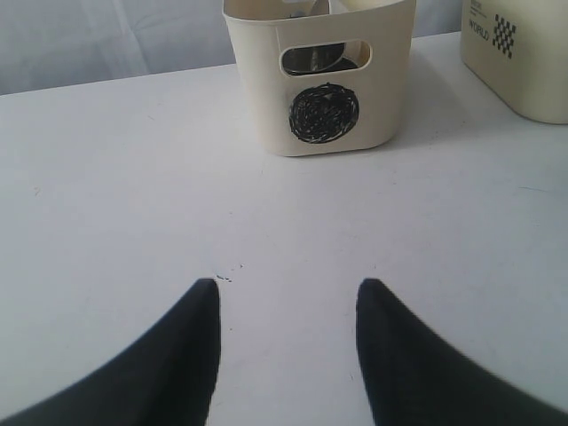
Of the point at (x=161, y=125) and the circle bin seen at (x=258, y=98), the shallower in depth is the circle bin seen at (x=258, y=98).
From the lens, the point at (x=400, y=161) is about 417 mm away.
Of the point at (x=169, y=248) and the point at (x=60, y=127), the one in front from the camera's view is the point at (x=169, y=248).
